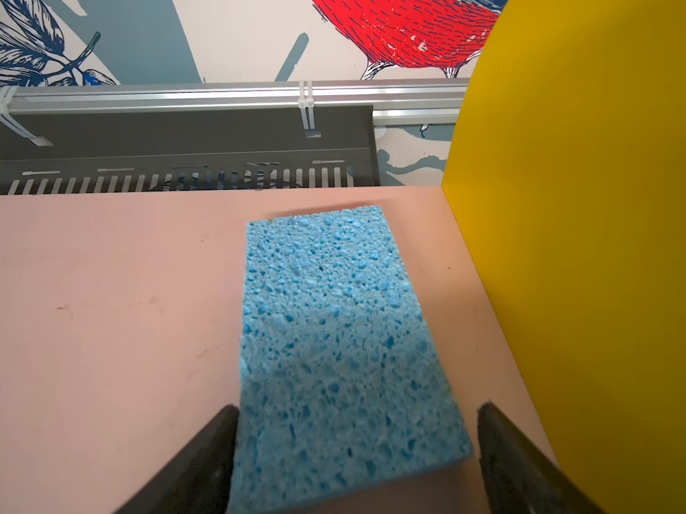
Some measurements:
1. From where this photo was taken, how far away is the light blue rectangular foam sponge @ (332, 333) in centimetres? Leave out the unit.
11.5
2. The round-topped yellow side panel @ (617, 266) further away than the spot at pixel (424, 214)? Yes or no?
no
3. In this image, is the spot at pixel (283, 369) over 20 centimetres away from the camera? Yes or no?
no
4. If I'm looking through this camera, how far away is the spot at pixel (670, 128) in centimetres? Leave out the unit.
5.9
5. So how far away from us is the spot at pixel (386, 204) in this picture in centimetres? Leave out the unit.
19.0
